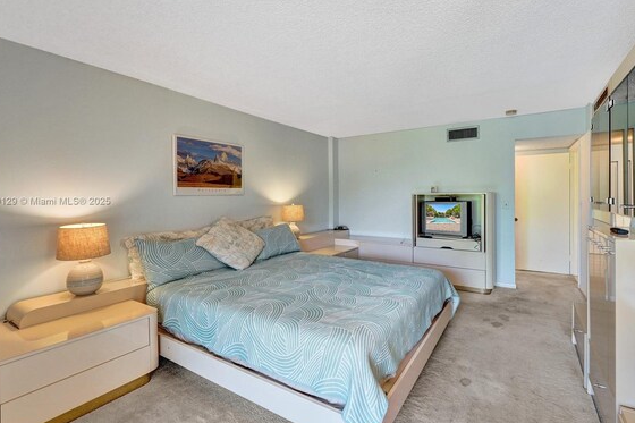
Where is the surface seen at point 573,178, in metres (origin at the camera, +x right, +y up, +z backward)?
(4.10, 0.53, -4.52)

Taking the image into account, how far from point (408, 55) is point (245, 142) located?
2.40 meters

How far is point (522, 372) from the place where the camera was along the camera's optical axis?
2247 mm

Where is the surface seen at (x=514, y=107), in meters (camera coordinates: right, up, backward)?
(2.53, 1.34, -3.61)

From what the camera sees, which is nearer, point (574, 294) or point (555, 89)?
point (555, 89)

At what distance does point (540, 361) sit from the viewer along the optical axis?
7.84 feet

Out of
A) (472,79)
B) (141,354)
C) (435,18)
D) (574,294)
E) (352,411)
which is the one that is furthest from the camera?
(574,294)

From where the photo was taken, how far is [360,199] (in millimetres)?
5491

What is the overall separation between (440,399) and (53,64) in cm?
380

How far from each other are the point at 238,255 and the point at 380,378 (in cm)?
192

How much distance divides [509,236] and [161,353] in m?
4.47

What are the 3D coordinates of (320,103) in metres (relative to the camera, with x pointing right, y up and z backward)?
(0.04, 1.33, -3.54)

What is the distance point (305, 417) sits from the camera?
5.45 ft

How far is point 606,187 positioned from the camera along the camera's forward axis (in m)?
2.11

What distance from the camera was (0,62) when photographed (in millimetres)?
2118

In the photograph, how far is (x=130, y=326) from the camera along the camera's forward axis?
7.11 ft

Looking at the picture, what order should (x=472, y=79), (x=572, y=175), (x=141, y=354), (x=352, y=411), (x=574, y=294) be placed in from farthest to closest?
(x=572, y=175) → (x=574, y=294) → (x=472, y=79) → (x=141, y=354) → (x=352, y=411)

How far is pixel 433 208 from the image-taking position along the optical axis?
4.46 m

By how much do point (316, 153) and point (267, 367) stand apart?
4.04m

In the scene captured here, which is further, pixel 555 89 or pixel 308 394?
pixel 555 89

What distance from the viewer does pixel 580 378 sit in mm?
2152

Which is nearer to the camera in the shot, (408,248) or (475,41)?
(475,41)

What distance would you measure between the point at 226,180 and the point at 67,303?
1.93m
